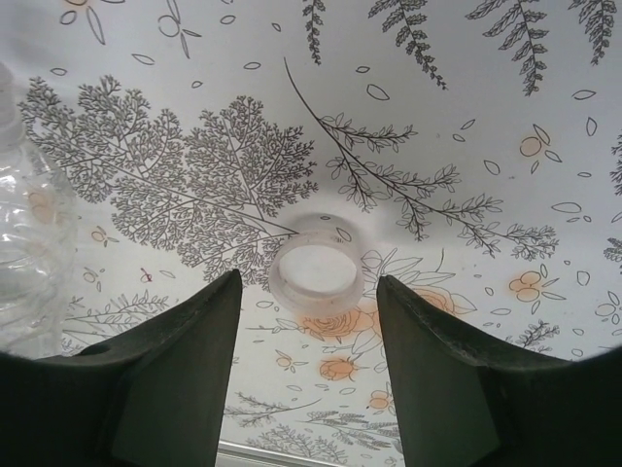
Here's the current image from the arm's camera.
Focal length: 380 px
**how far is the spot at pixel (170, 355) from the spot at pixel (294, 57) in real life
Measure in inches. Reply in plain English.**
Looks like 3.9 in.

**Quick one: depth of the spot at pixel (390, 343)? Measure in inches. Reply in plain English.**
Roughly 4.9 in.

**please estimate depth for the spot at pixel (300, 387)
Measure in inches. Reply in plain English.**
Estimated at 8.8 in.

